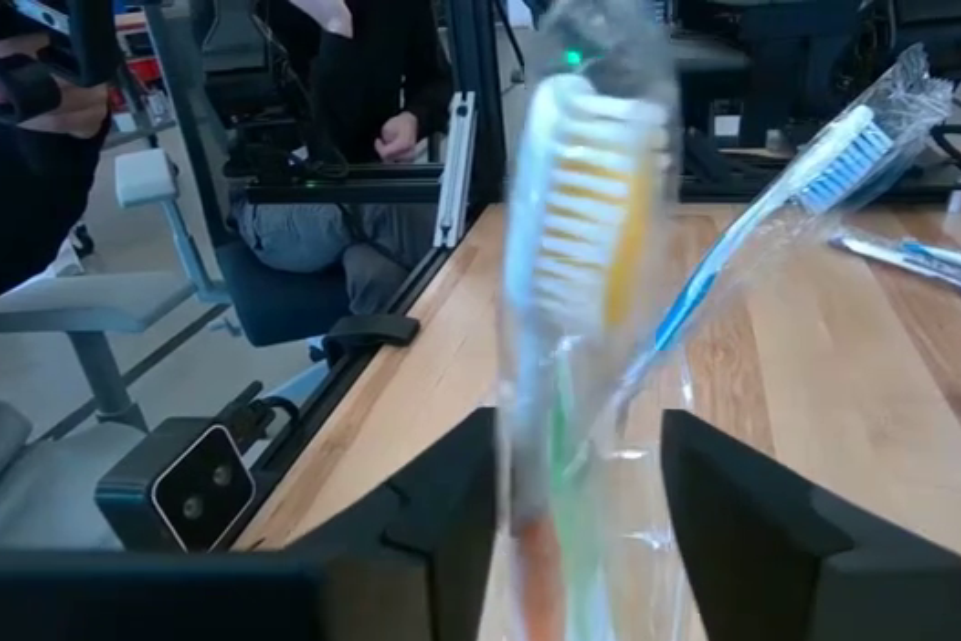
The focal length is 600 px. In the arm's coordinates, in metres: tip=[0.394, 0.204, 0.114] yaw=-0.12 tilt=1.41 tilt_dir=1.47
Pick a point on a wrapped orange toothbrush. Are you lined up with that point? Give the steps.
Wrapped orange toothbrush: pixel (570, 240)
Spot straight below the gripper: (582, 431)
Gap right in the picture: about 0.000 m
Gap up in the picture: about 0.006 m
Picture right, in the arm's axes = (cos(yaw), sin(yaw)) = (cos(-0.12), sin(-0.12)) = (0.993, -0.120)
Picture up, in the arm's axes = (-sin(yaw), cos(yaw)) = (0.120, 0.993)
Move = gap right * picture right + gap up * picture up = 0.000 * (0.993, -0.120) + 0.006 * (0.120, 0.993) = (0.001, 0.006) m
Target = tip + move = (0.394, 0.204) + (0.001, 0.006) = (0.395, 0.210) m
Distance to move = sqrt(0.001^2 + 0.006^2) = 0.006 m
Lined up (within 0.02 m)? 0.006 < 0.02, so yes
